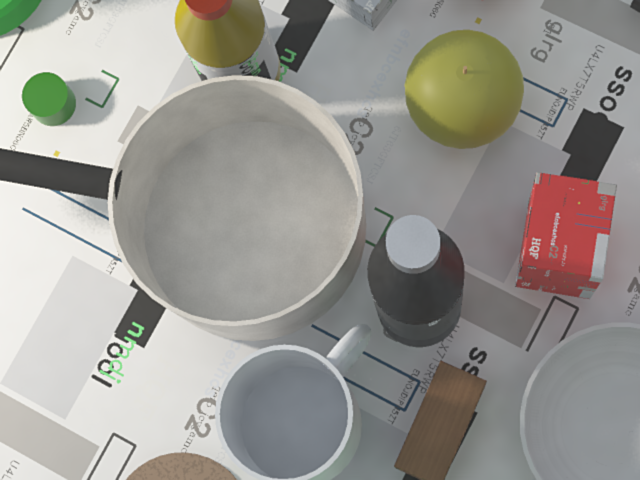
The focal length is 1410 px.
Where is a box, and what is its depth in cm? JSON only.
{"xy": [566, 235], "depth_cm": 92.0}
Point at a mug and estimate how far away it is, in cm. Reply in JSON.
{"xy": [292, 411], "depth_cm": 99.3}
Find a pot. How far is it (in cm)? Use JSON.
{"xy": [228, 205], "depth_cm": 102.7}
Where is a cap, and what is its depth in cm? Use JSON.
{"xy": [48, 99], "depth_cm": 103.2}
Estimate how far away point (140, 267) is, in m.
0.976
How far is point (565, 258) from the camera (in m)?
0.917
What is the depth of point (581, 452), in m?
0.971
